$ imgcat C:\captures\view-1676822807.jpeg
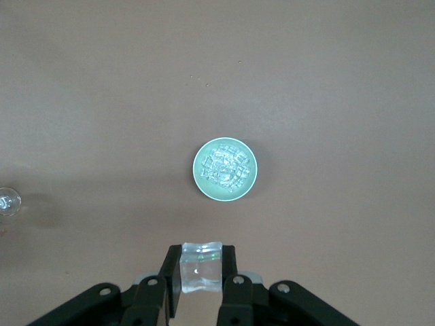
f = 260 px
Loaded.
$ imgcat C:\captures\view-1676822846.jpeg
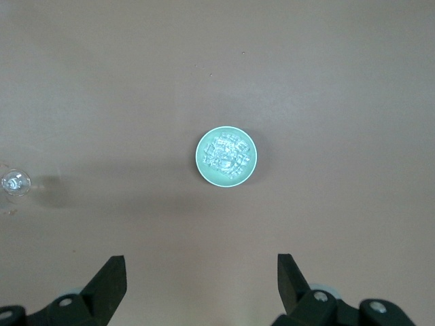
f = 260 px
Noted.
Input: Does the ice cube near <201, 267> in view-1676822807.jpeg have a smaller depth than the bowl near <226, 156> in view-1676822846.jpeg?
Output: yes
